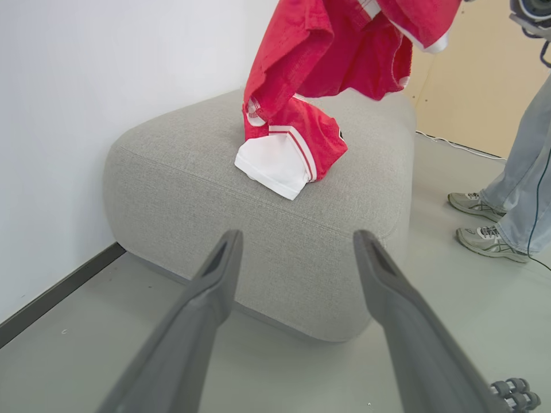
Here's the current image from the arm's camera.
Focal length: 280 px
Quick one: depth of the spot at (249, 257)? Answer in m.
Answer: It's roughly 0.438 m from the lens.
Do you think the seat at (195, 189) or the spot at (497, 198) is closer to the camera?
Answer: The seat at (195, 189), it seems.
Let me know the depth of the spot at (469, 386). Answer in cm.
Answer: Roughly 4.8 cm.
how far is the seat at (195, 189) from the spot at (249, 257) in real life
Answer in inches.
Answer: Around 5.3 in, point to point.
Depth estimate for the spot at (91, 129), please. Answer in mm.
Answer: I'd say 517 mm.
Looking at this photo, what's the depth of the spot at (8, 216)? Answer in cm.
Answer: Close to 45.5 cm.
